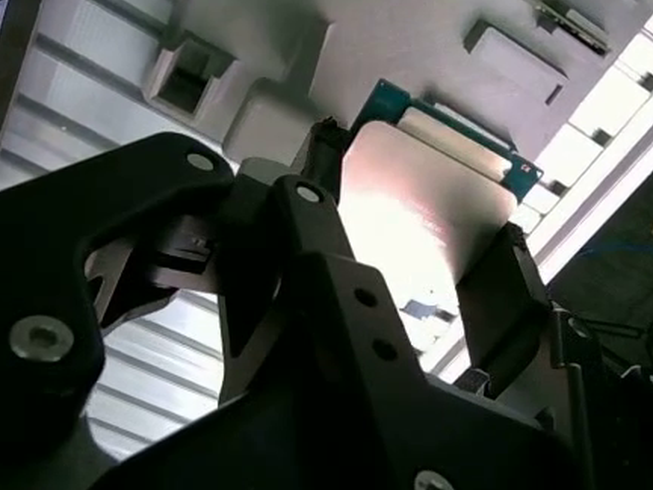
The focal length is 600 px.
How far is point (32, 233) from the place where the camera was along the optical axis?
80 mm

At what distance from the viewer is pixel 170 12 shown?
32.2 cm

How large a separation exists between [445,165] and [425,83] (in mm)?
198

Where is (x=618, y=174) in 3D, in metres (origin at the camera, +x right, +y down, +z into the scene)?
(0.180, -0.043, 0.356)

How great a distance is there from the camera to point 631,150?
348 millimetres

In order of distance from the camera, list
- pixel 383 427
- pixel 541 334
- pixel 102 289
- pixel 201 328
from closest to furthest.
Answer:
pixel 383 427 < pixel 102 289 < pixel 541 334 < pixel 201 328

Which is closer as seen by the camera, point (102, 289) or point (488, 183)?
point (102, 289)

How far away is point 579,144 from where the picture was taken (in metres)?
0.348

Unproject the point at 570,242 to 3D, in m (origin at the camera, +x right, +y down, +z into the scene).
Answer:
(0.159, -0.001, 0.381)

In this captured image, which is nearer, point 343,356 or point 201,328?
point 343,356

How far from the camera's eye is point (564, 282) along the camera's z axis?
132.3 centimetres

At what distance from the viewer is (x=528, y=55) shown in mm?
305

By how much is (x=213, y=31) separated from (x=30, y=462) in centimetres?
29.4

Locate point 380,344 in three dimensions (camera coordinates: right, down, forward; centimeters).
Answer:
(0.7, 1.3, 8.1)

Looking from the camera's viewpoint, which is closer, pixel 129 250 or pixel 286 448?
pixel 286 448

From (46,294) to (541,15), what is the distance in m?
0.300

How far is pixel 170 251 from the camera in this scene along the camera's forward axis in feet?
0.352

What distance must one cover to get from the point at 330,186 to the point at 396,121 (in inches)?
1.22

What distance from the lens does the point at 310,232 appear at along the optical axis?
0.102m

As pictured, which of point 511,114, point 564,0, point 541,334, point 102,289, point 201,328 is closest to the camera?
point 102,289

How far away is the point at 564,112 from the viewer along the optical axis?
0.331 meters

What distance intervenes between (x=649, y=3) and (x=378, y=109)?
0.764ft

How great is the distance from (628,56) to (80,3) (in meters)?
0.298
